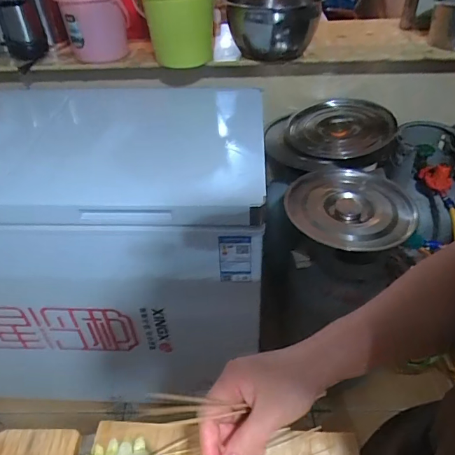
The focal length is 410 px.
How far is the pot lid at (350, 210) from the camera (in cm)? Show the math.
Opposite edges: (284, 197), (418, 223)
Real size ≈ 32.0 cm
Size in pixels = √((418 − 284)² + (223 − 197)²) = 136 px
Depth = focal length × real size ÷ size in pixels = 410 × 32.0 ÷ 136 = 96.5 cm
